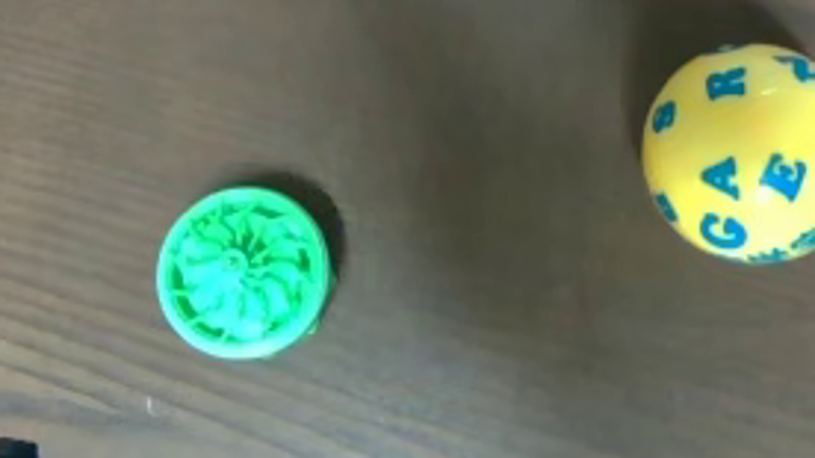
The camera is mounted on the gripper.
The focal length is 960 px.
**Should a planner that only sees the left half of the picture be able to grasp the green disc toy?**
Yes.

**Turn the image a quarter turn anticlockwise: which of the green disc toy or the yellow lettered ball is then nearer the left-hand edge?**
The yellow lettered ball.

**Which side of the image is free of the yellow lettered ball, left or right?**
Left.

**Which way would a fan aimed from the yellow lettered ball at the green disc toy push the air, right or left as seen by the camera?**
Left.

